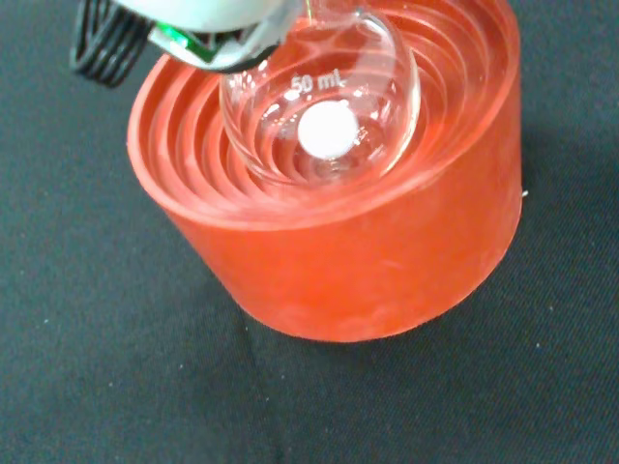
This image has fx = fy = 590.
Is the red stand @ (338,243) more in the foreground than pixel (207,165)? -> Yes
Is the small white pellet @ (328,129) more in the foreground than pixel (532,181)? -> Yes
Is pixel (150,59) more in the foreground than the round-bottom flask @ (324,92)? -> No
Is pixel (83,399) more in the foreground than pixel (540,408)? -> No
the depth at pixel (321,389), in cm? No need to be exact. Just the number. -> 15
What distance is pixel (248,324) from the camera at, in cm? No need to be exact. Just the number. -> 17
